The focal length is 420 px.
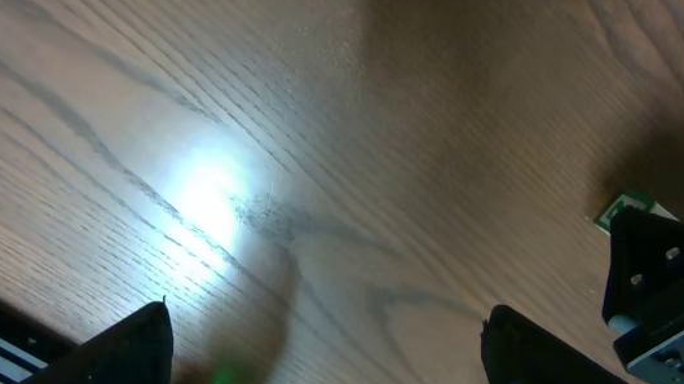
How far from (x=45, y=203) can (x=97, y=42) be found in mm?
112

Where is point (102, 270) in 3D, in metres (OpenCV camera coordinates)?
(-0.165, 0.054, 0.284)

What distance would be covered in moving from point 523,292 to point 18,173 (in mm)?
349

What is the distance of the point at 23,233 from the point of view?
273 mm

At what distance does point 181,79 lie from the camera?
0.24 m

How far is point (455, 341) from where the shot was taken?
12.42 inches

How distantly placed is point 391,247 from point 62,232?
0.22m

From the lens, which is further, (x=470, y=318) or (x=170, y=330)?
(x=470, y=318)

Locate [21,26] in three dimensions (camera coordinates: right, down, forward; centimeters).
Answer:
(-18.6, -9.6, 23.2)

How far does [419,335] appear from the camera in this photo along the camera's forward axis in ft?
1.02

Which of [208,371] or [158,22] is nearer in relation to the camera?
[158,22]

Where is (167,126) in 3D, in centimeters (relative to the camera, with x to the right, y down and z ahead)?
(-10.8, -4.1, 25.4)

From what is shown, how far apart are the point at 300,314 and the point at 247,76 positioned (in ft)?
0.55

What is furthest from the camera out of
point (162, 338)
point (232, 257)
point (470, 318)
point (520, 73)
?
point (470, 318)

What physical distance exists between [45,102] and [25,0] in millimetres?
58

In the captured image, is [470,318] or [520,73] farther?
[470,318]

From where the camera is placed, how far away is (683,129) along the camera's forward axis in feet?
0.89

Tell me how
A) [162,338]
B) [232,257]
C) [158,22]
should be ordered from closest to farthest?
[162,338] < [158,22] < [232,257]

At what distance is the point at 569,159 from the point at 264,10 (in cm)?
21.3

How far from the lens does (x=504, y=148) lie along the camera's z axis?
0.27 metres

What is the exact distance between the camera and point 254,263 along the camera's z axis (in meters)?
0.29

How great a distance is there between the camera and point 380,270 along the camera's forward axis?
0.962 feet

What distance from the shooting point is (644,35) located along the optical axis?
25.2 cm
